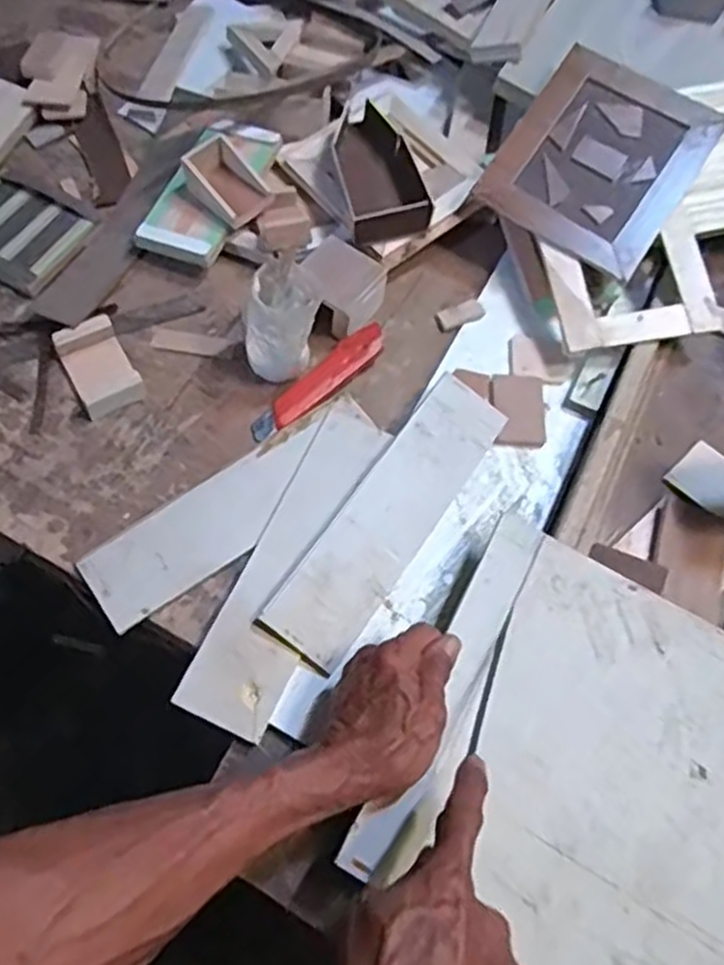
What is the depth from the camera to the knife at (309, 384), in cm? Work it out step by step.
Opposite edges: (251, 437), (382, 330)
Real span across the view: about 14.9 cm
Span in the image = sqrt((382 - 251)^2 + (437 - 330)^2) = 169 px
Focal length: about 750 px
Distance = focal length * real span / span in the image = 750 * 14.9 / 169 = 66.1 cm
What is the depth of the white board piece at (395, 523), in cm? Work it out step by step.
Opposite edges: (482, 401), (292, 648)
Real span across the view: about 24.4 cm
Span in the image = sqrt((482 - 292)^2 + (648 - 401)^2) = 312 px
Distance = focal length * real span / span in the image = 750 * 24.4 / 312 = 58.7 cm
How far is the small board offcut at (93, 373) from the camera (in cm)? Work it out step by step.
Opposite edges: (79, 324), (118, 408)
Real span across the view: about 8.1 cm
Span in the image = sqrt((118 - 79)^2 + (408 - 324)^2) = 93 px
Distance = focal length * real span / span in the image = 750 * 8.1 / 93 = 65.3 cm
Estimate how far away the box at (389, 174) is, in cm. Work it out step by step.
Opposite edges: (366, 102), (397, 239)
Real span across the view: about 13.6 cm
Span in the image = sqrt((397 - 366)^2 + (239 - 102)^2) = 140 px
Distance = focal length * real span / span in the image = 750 * 13.6 / 140 = 72.9 cm
